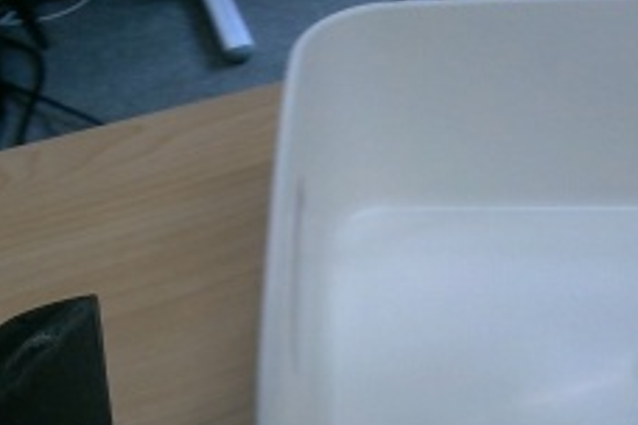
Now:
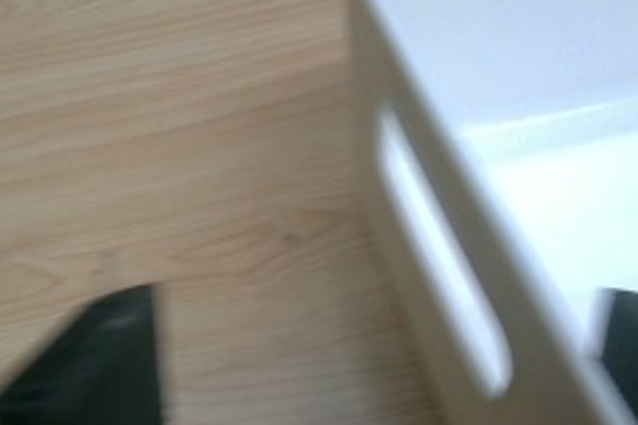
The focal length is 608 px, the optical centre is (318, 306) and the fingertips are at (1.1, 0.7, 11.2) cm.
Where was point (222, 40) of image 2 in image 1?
[207, 203]
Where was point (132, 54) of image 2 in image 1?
[126, 222]
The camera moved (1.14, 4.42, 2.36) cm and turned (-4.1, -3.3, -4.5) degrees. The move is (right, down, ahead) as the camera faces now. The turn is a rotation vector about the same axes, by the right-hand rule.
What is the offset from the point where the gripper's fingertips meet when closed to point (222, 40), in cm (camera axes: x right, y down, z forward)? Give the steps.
Same point in image 1: (207, 203)
Lens distortion: small
Corrected for the turn = (207, 203) rotated by (4.1, 3.3, 4.5) degrees = (252, 152)
Disparity in y = 152 - 40 = 112 px
Pixels from centre = 152 - 306 = -154 px
Depth = (focal length * move down - pixels from centre * move ahead) / disparity = (608 * 4.42 - (-154) * 2.36) / 112 = (2687.36 - (-363.44)) / 112 = 3050.8 / 112 = 27.2 cm
Right of the camera = (x - centre x) * depth / focal length = (222 - 318) * 27.2 / 608 = -4.3 cm
Down from the camera = (y - centre y) * depth / focal length = (40 - 306) * 27.2 / 608 = -11.9 cm
Offset = (right, down, depth) - fingertips = (-4.3, -11.9, 27.2) - (1.1, 0.7, 11.2) = (-5.4, -12.6, 16.0) cm
Between the fingers? no
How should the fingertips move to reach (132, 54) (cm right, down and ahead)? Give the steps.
Same point in image 1: (126, 222)
Lens distortion: small
Corrected for the turn = (126, 222) rotated by (4.1, 3.3, 4.5) degrees = (170, 165)
Disparity in y = 165 - 54 = 111 px
Pixels from centre = 165 - 306 = -141 px
Depth = (focal length * move down - pixels from centre * move ahead) / disparity = (608 * 4.42 - (-141) * 2.36) / 111 = (2687.36 - (-332.76)) / 111 = 3020.12 / 111 = 27.2 cm
Right of the camera = (x - centre x) * depth / focal length = (132 - 318) * 27.2 / 608 = -8.3 cm
Down from the camera = (y - centre y) * depth / focal length = (54 - 306) * 27.2 / 608 = -11.3 cm
Offset = (right, down, depth) - fingertips = (-8.3, -11.3, 27.2) - (1.1, 0.7, 11.2) = (-9.4, -12.0, 16.0) cm
Between the fingers? no
